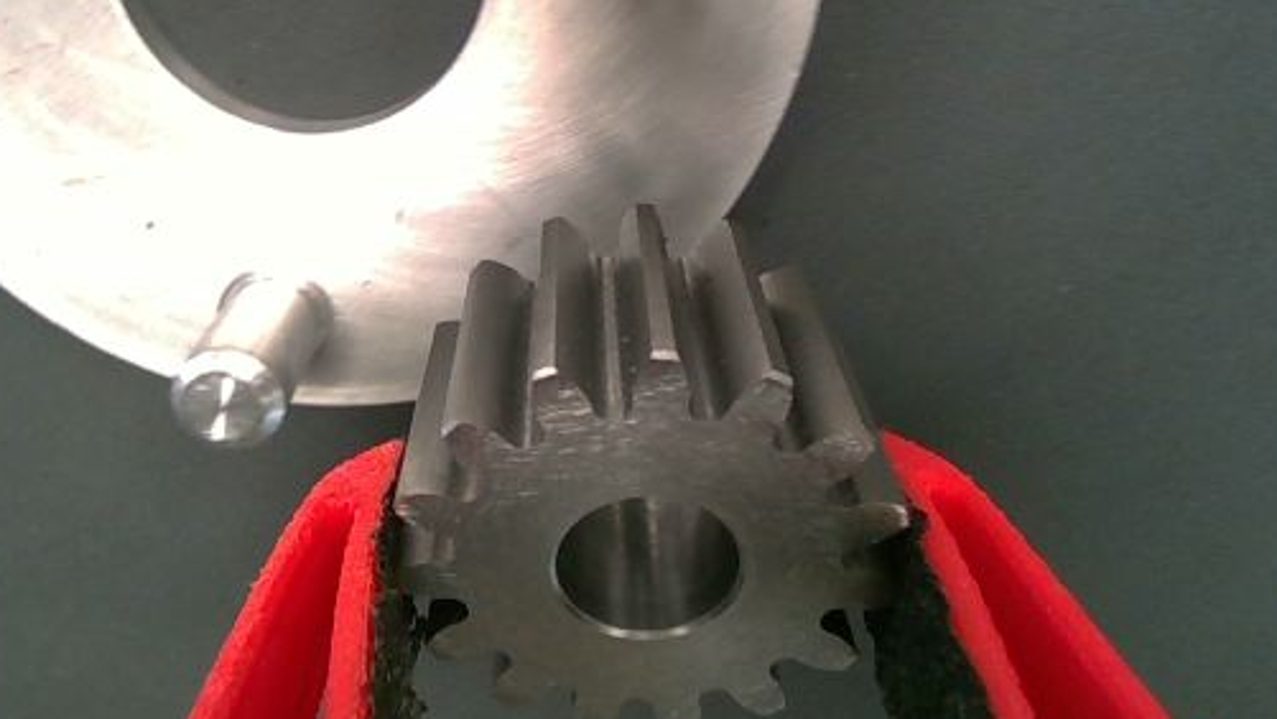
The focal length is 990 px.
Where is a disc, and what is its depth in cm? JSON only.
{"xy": [3, 113], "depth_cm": 13.4}
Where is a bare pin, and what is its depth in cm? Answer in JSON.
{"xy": [245, 365], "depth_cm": 12.2}
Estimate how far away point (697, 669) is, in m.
0.086
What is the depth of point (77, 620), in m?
0.173
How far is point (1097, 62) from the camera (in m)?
0.137
